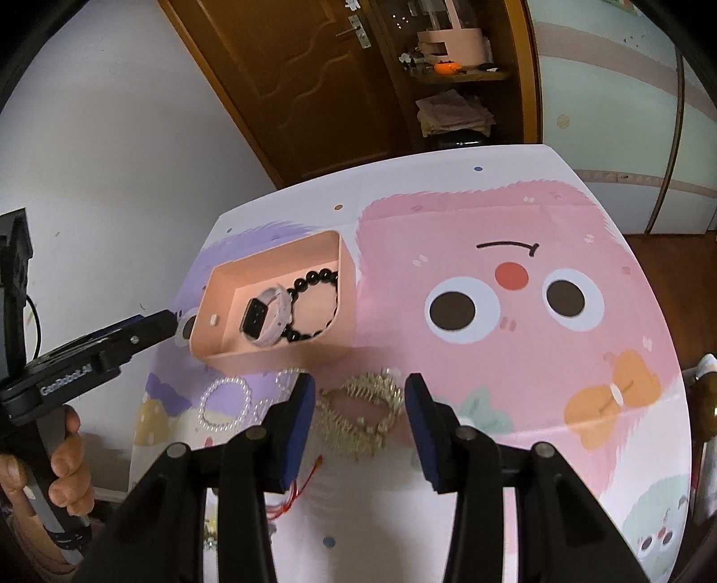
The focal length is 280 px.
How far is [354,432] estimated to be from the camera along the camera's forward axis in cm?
19.9

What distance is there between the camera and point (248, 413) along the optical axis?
0.238m

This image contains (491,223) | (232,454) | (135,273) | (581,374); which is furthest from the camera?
(135,273)

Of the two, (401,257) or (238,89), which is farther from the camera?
(238,89)

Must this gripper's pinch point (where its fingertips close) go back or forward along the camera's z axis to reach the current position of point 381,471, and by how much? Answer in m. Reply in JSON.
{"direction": "forward", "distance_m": 0.048}

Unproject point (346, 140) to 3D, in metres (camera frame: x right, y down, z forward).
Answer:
(-0.068, -0.911, 1.283)

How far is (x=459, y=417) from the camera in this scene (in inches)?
7.11

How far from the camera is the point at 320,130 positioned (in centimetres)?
123.2

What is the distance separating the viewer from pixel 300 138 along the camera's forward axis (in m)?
1.269

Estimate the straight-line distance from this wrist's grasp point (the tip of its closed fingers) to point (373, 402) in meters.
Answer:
0.088

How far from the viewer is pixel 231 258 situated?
396mm

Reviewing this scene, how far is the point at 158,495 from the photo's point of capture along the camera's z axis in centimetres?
4.6

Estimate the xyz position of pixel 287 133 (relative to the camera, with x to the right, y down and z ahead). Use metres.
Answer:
(-0.390, -0.960, 1.241)

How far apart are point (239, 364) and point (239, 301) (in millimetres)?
114

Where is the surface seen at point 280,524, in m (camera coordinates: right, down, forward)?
(-0.066, 0.180, 0.170)

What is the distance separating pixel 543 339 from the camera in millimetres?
187

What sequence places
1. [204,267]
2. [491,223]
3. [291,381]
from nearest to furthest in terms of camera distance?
[291,381] < [491,223] < [204,267]

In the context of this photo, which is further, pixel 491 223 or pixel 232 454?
pixel 491 223

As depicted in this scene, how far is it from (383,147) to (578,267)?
4.538 ft

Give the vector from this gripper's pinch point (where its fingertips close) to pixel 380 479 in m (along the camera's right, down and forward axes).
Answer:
(0.015, 0.088, 0.044)

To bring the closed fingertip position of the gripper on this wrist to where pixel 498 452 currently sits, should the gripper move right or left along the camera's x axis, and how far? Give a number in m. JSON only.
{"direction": "right", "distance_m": 0.037}

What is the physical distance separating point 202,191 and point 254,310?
3.391ft

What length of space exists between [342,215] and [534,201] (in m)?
0.251

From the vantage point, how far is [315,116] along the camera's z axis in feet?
3.792

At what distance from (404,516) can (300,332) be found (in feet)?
0.625

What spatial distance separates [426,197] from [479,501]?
1.108ft
